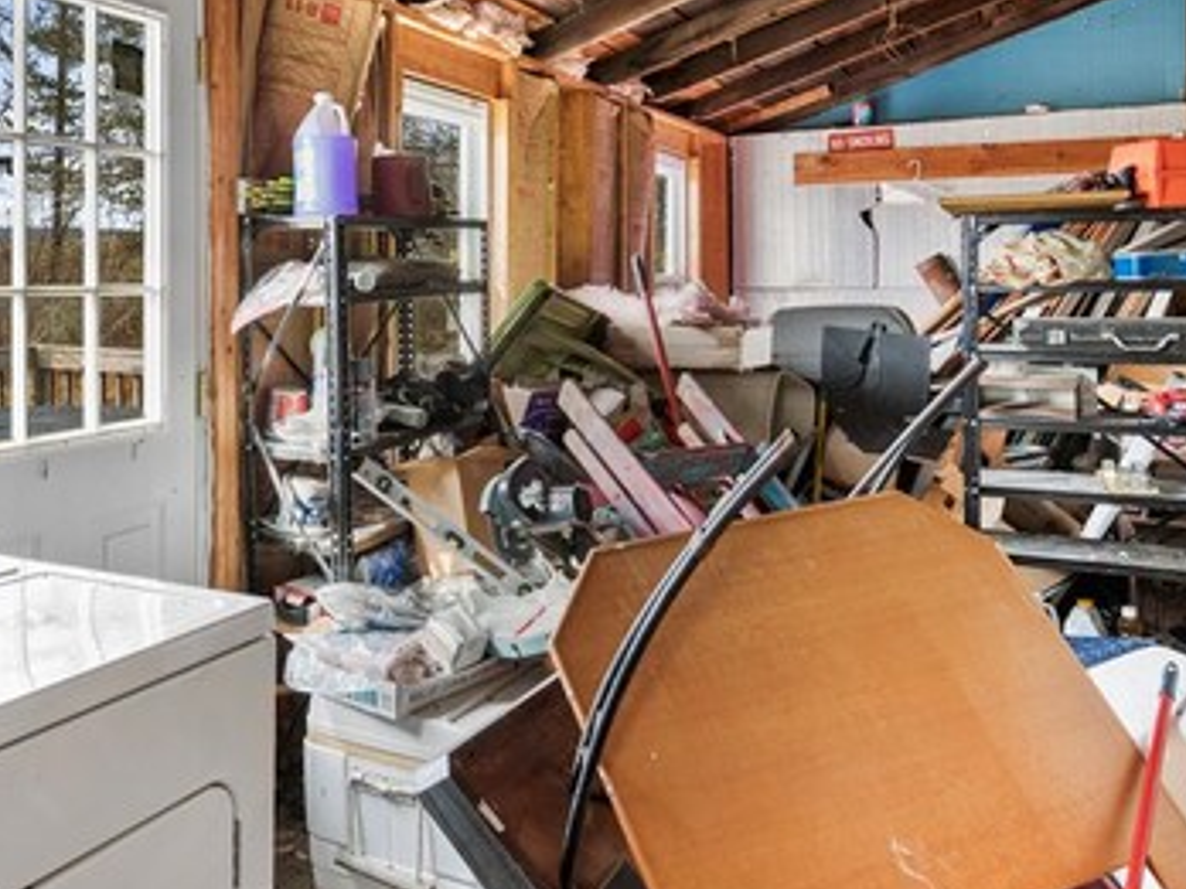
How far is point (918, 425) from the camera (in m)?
1.335
